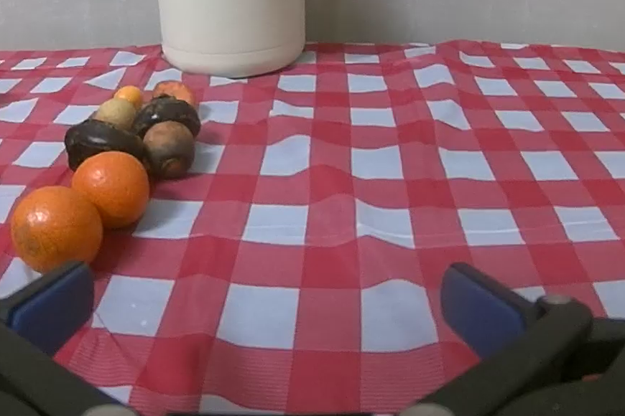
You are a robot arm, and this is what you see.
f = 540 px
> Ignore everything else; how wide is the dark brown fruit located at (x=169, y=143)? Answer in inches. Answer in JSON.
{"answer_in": 1.1}
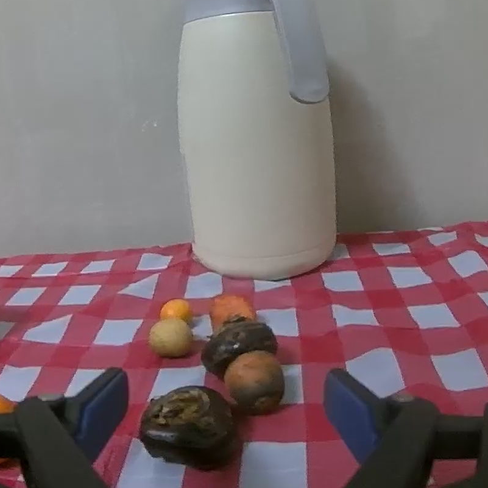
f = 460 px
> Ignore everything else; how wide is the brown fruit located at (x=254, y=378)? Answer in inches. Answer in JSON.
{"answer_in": 1.1}
